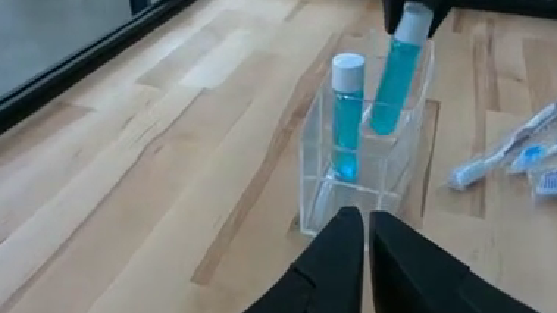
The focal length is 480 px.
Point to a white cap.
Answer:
(349,72)

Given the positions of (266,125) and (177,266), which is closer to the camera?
(177,266)

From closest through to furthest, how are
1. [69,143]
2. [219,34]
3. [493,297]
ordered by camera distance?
[493,297]
[69,143]
[219,34]

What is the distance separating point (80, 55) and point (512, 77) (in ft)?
1.407

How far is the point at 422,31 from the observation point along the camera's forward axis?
0.286m

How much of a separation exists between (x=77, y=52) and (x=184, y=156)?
0.202 m

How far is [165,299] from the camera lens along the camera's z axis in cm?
27.2

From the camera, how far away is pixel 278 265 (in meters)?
0.287

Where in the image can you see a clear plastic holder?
[353, 171]

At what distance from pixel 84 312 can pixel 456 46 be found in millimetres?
442

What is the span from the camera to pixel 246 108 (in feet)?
1.383

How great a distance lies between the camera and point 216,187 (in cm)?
34.3

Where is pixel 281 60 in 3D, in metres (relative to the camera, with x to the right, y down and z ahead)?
(0.004, -0.099, 0.492)

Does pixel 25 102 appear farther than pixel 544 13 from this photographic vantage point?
No

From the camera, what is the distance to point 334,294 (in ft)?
0.219

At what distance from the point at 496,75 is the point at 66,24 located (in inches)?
95.84

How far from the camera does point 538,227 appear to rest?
300 millimetres

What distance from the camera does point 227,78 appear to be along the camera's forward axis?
46.2cm

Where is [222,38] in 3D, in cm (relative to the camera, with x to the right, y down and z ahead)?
(-6.1, -13.1, 53.5)
